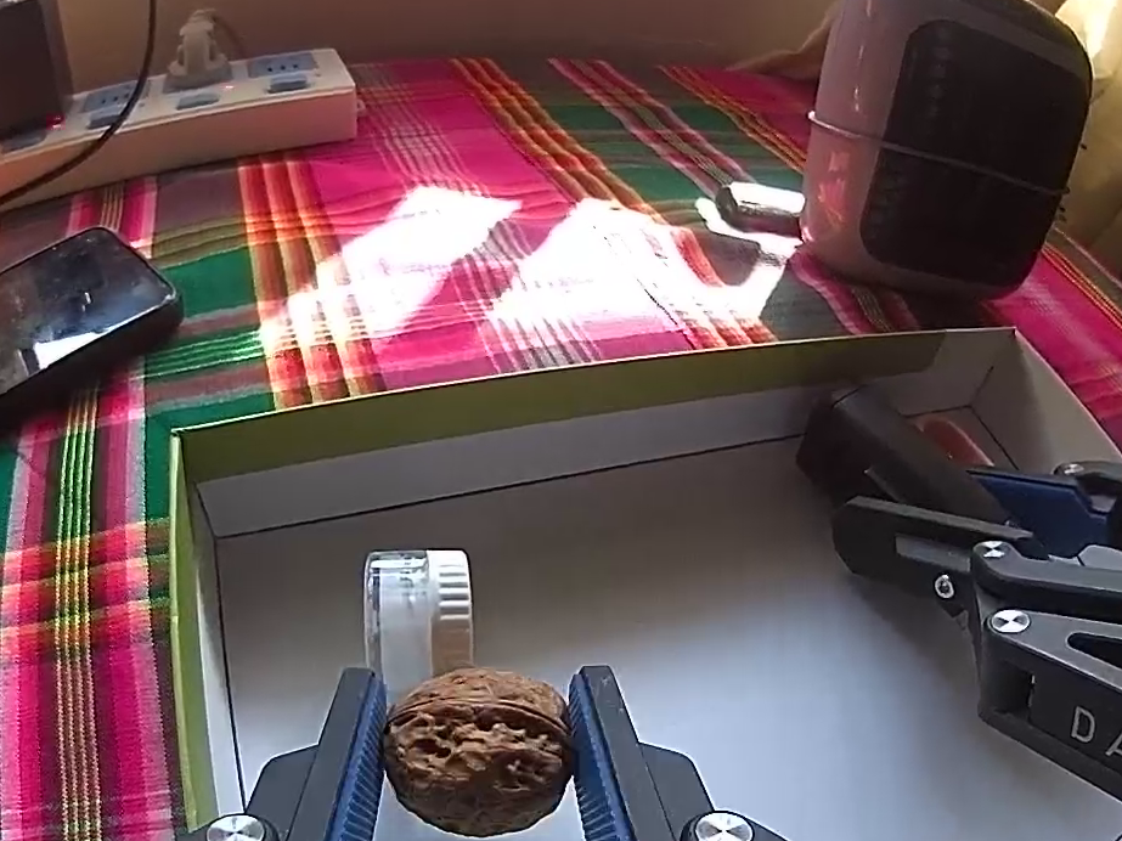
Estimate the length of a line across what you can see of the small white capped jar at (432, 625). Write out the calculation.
Actual size ~ 1.9 cm
Edges: (363, 628), (471, 624)
Size in the image = sqrt((471 - 363)**2 + (628 - 624)**2) = 108 px
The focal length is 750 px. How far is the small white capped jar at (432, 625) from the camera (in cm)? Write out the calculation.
Distance from the camera = focal length * actual size / size in the image = 750 * 1.9 / 108 = 13.2 cm
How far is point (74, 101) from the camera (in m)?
0.293
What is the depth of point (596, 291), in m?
0.236
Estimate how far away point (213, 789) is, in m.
0.109
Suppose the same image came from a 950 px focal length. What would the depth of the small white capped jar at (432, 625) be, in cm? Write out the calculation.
Distance from the camera = focal length * actual size / size in the image = 950 * 1.9 / 108 = 16.7 cm
